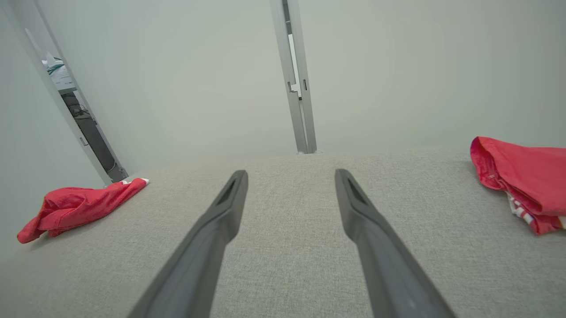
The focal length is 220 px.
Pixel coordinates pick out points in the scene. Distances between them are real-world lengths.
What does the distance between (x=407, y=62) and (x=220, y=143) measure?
2.416 ft

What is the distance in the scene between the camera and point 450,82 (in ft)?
2.072

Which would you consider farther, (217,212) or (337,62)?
(337,62)

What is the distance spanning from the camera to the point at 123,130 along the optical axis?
1054 millimetres

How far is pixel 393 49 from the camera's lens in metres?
0.631

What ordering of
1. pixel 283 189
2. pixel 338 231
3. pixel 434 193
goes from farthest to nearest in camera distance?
pixel 283 189 > pixel 434 193 > pixel 338 231

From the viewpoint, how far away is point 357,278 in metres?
0.225

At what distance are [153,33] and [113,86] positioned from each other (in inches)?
13.80

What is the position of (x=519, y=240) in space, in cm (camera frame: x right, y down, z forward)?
(25.2, 8.8, 22.2)

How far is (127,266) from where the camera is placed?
0.997ft

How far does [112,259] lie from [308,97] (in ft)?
2.182

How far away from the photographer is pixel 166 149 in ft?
3.417

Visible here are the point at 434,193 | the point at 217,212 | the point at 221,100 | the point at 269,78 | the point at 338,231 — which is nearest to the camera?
the point at 217,212

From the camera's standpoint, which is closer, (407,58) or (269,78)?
(407,58)

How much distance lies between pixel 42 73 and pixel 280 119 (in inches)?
35.04

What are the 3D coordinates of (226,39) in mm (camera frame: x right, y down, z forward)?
(-194, -402, 737)

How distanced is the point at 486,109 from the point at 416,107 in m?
0.194

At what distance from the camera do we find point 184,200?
1.384 ft

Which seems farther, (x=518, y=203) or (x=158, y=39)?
(x=158, y=39)

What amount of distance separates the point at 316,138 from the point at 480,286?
0.660 meters

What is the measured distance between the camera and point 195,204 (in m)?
0.398

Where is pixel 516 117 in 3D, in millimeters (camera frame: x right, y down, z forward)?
(695, -122, 625)

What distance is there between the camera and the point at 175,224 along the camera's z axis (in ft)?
1.182
